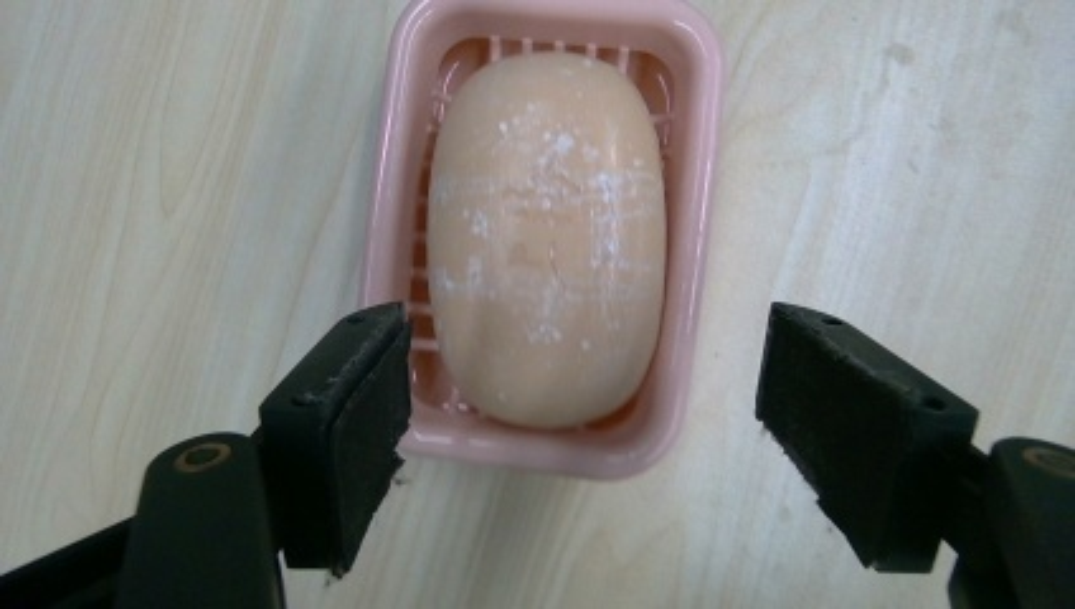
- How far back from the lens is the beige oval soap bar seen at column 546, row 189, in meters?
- Around 0.123 meters
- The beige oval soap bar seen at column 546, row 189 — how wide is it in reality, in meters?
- Around 0.055 meters
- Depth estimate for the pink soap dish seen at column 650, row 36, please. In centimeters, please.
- Around 13.8 centimeters
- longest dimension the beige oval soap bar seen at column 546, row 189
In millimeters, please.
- Around 88 millimeters
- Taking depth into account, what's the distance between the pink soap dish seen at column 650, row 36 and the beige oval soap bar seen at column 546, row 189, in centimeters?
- Around 5.2 centimeters
